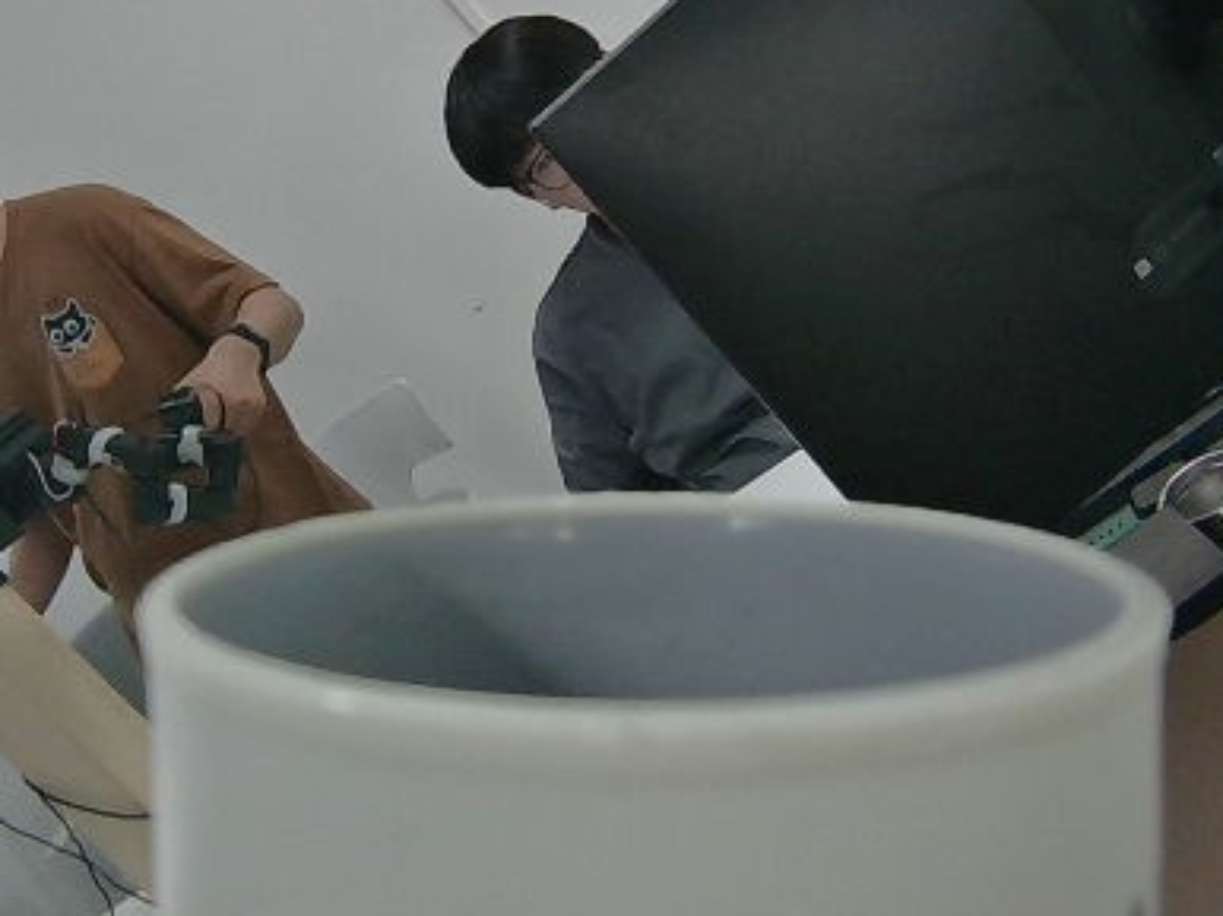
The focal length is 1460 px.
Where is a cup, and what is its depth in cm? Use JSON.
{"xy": [651, 797], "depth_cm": 8.9}
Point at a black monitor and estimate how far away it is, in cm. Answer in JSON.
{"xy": [1015, 131], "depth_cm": 67.7}
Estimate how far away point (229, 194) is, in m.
2.75
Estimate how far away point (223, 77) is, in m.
2.67
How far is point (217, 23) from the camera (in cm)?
264.0
